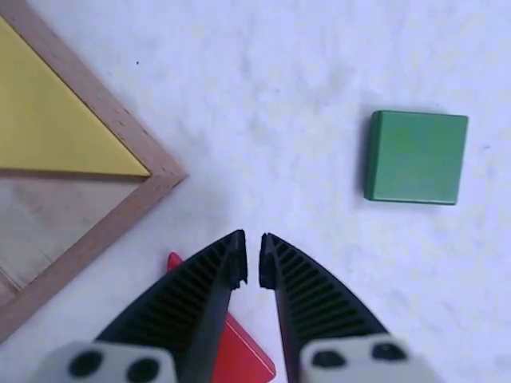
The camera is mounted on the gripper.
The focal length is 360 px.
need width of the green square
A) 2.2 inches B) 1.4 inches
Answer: B
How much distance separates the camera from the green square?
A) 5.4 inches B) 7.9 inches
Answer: A
